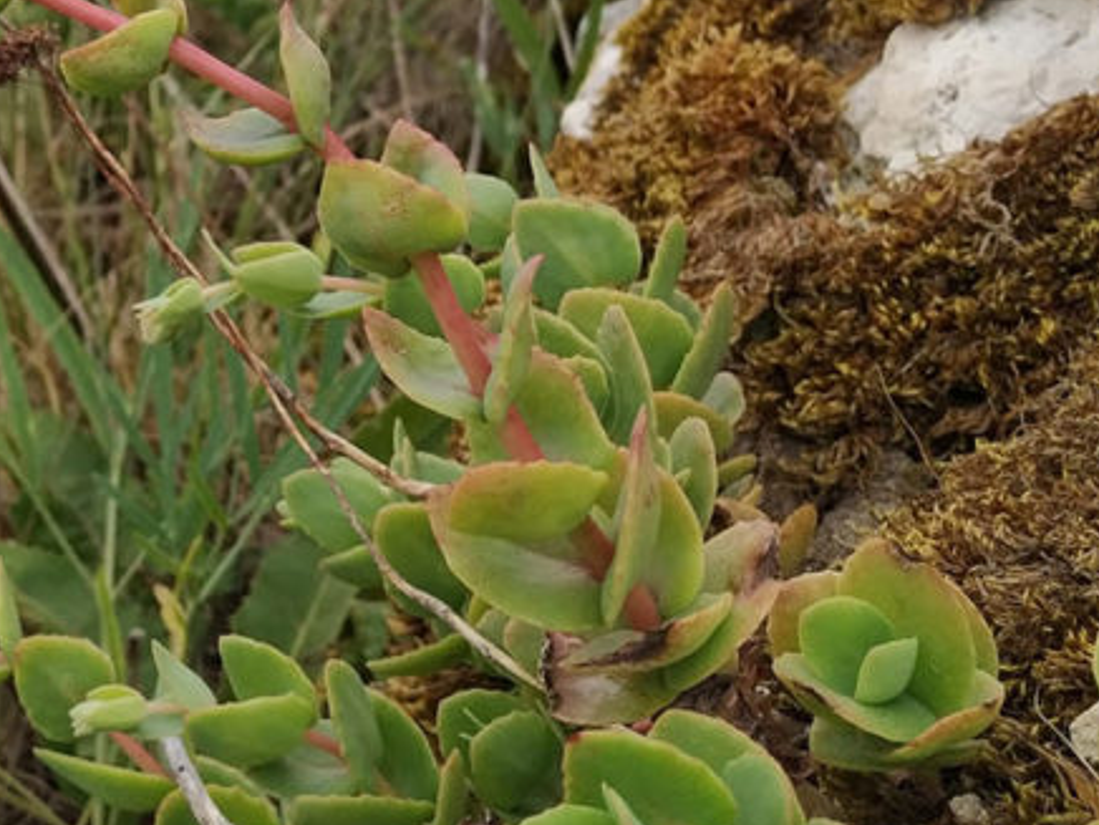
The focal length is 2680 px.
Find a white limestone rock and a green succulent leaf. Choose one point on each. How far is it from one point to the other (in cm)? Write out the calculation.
White limestone rock: at (999, 69), depth ≈ 52.5 cm
Green succulent leaf: at (306, 76), depth ≈ 39.4 cm
Difference in the image plane ≈ 14.3 cm
Depth difference = 52.5 − 39.4 = 13.1 cm
Straight-line distance = √(difference in the image plane² + depth difference²) = √(14.3² + 13.1²) = 19.4 cm
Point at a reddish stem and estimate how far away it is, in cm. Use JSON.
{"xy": [187, 61], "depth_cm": 39.4}
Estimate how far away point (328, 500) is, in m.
0.482
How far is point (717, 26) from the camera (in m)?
0.586
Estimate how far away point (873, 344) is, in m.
0.508
